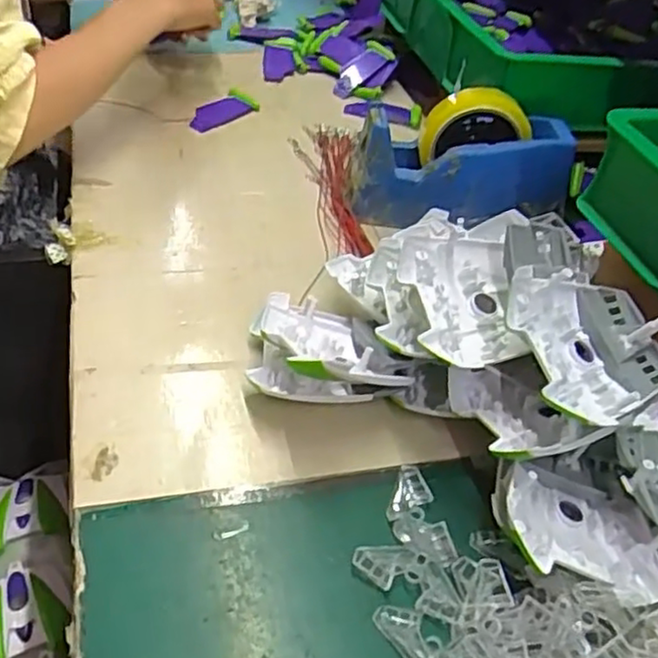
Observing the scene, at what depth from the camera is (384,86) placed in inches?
33.97

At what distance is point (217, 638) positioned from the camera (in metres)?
0.36

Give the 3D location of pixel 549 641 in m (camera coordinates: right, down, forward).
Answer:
(0.116, 0.164, 0.365)

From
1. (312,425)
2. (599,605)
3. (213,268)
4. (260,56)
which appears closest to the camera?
(599,605)

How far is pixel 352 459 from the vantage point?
0.46m

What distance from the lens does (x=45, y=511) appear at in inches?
29.38

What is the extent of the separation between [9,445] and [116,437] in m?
0.42

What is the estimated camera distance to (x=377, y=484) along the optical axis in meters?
0.44

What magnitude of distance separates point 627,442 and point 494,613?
0.421 ft

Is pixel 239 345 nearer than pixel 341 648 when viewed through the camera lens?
No

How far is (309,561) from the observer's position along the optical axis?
0.40m

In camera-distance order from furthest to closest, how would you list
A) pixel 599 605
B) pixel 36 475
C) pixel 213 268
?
pixel 36 475 → pixel 213 268 → pixel 599 605

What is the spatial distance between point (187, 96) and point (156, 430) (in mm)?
481

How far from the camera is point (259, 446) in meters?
0.46

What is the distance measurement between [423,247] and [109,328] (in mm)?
237

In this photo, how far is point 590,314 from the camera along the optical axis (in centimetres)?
44.7

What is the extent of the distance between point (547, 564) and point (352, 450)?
14.0 centimetres

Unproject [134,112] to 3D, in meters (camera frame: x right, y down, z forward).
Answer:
(-0.208, -0.231, 0.739)

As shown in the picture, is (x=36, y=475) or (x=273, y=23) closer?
(x=36, y=475)

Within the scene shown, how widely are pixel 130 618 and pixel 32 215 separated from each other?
22.23 inches

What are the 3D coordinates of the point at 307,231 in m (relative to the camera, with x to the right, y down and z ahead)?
(-0.019, -0.087, 0.618)

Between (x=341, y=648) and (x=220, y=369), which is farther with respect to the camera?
(x=220, y=369)

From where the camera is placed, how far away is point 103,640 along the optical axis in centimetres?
35.4
